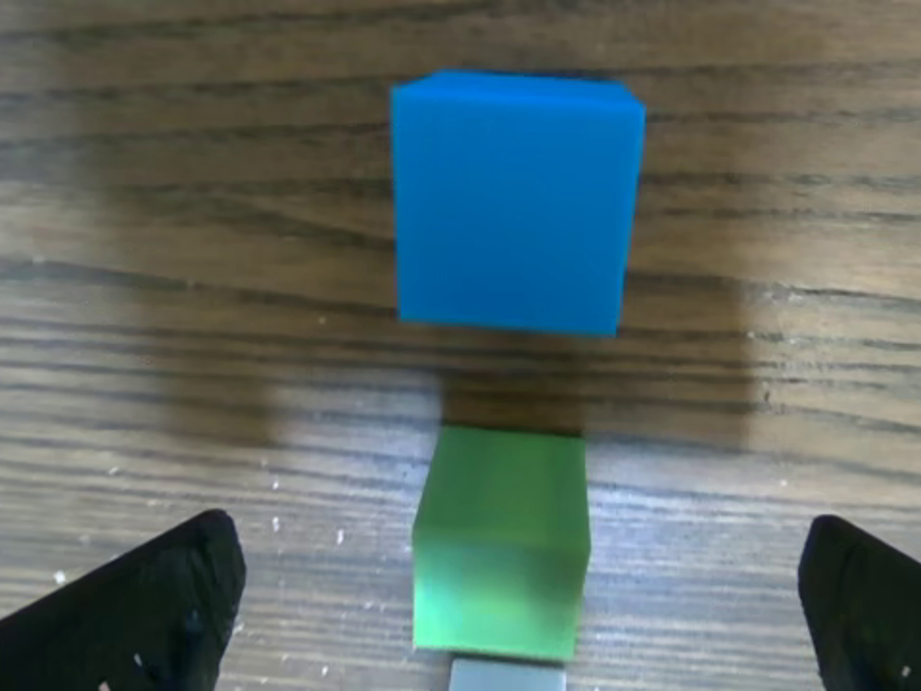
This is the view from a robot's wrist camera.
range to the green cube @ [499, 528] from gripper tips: 1 centimetre
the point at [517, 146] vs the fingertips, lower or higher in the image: higher
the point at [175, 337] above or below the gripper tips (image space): above
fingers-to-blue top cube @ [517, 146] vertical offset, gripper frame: 6 centimetres up
